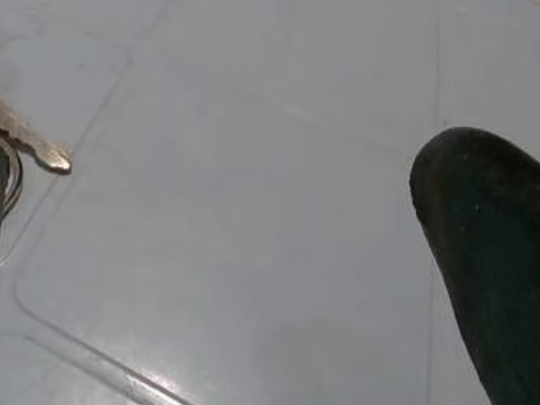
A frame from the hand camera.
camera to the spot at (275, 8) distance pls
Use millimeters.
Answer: 252 millimeters
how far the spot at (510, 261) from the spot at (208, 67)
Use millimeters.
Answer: 154 millimeters
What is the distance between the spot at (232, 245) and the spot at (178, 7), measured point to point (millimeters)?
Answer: 110 millimeters
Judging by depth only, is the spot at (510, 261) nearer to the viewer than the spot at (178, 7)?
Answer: yes
